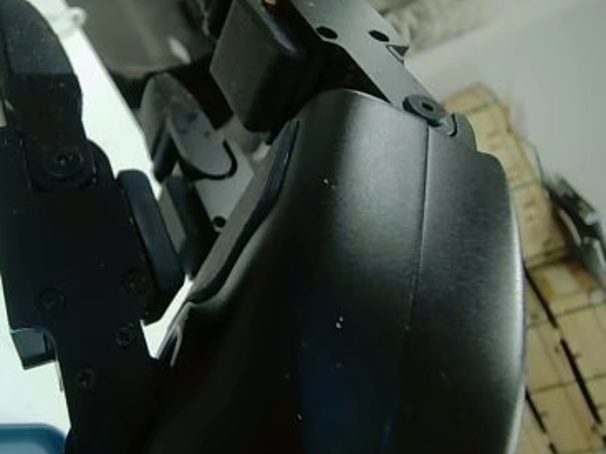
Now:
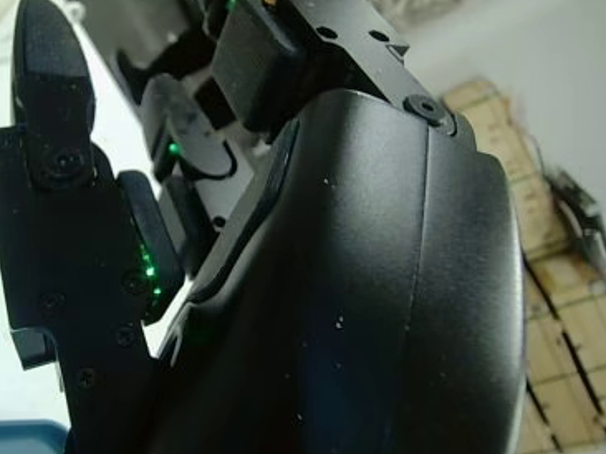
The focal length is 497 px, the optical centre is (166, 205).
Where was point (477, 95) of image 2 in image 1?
[477, 102]
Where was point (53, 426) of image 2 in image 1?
[50, 430]
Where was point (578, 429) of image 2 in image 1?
[576, 438]
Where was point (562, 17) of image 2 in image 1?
[561, 25]
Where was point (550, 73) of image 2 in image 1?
[549, 81]
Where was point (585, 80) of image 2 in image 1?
[584, 88]
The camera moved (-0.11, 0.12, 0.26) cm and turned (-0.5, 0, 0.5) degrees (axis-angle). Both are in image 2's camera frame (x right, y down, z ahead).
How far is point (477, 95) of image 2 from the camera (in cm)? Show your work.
Match in image 1: (477, 102)
Lens distortion: small
Corrected for the turn = (477, 102) rotated by (0.5, 0, -0.5) degrees = (477, 95)
Shift in x = 477 - 477 = 0 px, too small to triangulate
Depth ≈ 277.3 cm
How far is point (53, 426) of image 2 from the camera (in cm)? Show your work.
Match in image 1: (50, 430)
Lens distortion: small
Corrected for the turn = (50, 430) rotated by (0.5, 0, -0.5) degrees = (52, 426)
Shift in x = 52 - 53 = -1 px, too small to triangulate
Depth ≈ 29.2 cm
